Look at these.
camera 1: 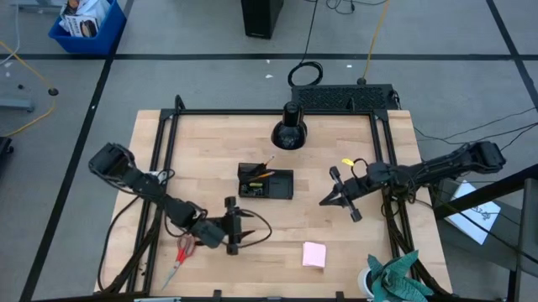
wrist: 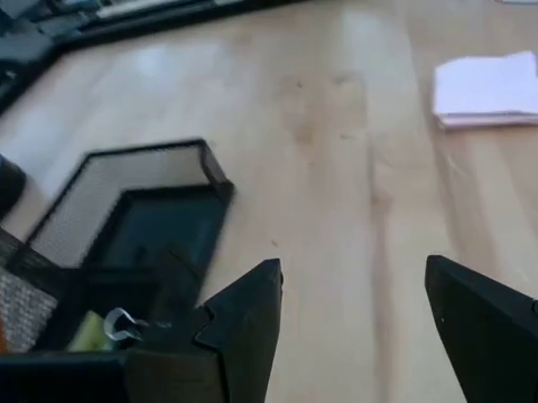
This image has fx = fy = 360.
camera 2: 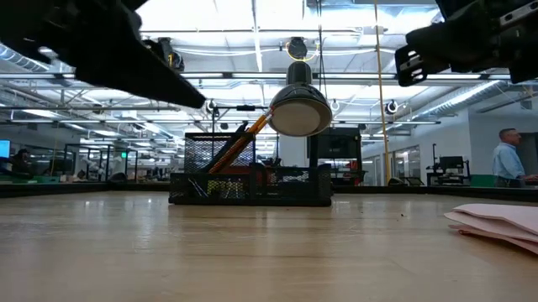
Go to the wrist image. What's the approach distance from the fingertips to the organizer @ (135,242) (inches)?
Only counting the approach direction, the organizer @ (135,242) is forward of the fingertip plane by 6 in.

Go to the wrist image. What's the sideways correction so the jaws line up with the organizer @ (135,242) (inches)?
Compared with the fingertips, the organizer @ (135,242) sits off to the side by 6 in left.

